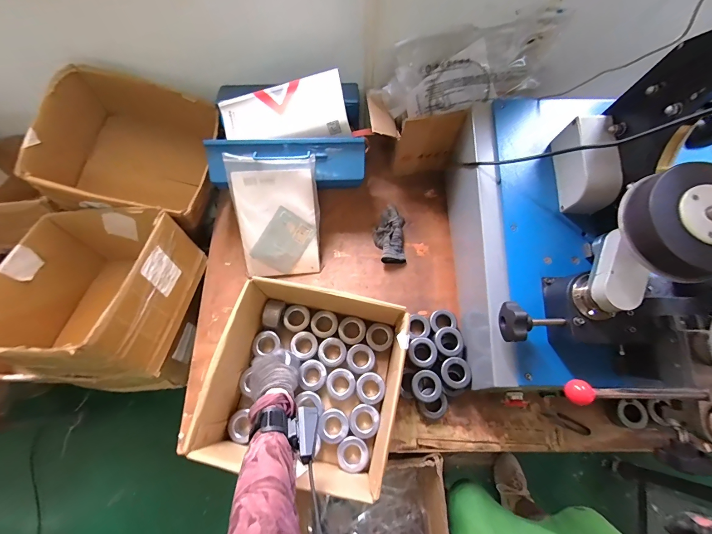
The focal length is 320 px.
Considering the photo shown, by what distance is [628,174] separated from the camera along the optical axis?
526 mm

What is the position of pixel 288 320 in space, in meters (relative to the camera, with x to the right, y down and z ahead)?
(-0.153, 0.120, 0.716)

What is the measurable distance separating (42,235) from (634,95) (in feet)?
3.820

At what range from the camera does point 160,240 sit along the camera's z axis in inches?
25.76

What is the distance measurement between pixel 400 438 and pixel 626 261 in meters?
0.516

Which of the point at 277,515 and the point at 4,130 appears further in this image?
the point at 4,130

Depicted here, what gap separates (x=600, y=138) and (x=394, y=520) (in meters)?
0.936

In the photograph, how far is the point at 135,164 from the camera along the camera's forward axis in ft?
2.721

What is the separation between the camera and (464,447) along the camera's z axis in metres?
0.665

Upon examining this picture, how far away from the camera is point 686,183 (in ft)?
1.198

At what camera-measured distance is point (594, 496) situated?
45.55 inches

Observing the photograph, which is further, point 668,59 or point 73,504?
point 73,504

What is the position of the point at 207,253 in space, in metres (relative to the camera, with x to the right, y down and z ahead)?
(-0.379, -0.035, 0.812)

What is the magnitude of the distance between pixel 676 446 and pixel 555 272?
0.964ft

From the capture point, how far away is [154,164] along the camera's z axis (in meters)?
0.846

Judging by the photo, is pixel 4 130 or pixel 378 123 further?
pixel 4 130

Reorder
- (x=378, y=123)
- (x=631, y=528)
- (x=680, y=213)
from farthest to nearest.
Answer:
(x=631, y=528)
(x=378, y=123)
(x=680, y=213)

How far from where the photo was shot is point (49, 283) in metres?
0.725

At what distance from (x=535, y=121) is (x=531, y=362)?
1.518 feet

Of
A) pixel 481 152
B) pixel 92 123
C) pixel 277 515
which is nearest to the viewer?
pixel 277 515

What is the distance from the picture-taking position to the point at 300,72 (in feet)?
2.525

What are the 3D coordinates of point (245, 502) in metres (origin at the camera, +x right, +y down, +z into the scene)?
(-0.115, 0.245, 0.330)

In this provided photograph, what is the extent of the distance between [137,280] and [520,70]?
90.9cm
